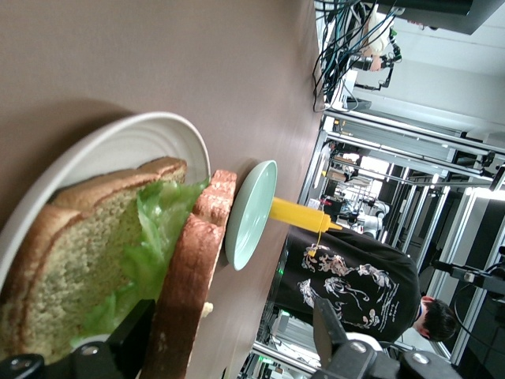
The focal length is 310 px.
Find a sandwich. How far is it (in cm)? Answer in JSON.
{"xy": [99, 248], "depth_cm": 16.8}
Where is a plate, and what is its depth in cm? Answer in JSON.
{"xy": [246, 230], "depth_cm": 57.4}
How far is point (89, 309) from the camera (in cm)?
17.7
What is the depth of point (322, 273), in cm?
136.8
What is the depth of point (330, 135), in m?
1.980
